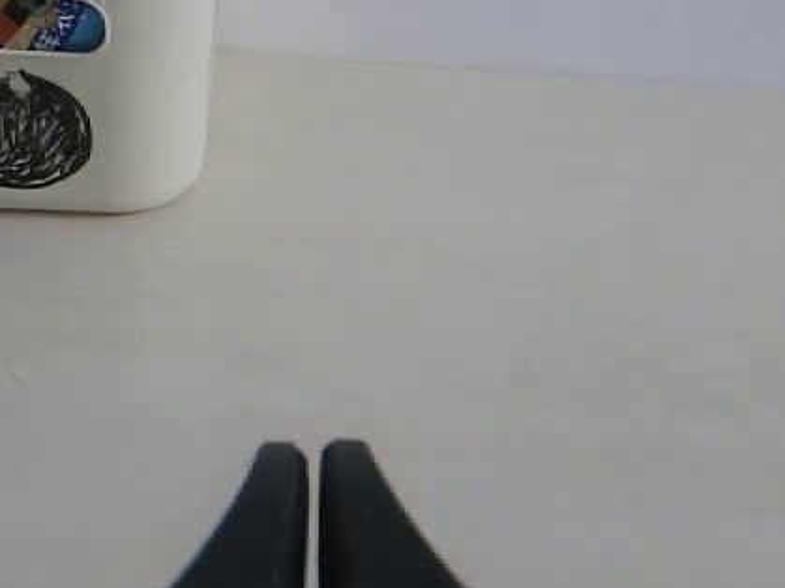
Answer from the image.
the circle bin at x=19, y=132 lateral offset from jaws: left 0.141 m
